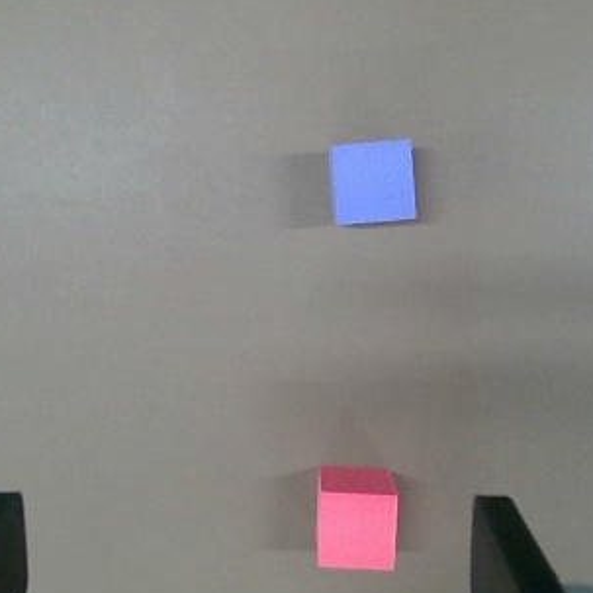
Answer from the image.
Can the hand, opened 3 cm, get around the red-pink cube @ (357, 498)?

no

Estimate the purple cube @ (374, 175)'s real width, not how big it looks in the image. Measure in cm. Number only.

6.1

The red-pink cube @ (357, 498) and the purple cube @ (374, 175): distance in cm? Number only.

25.3

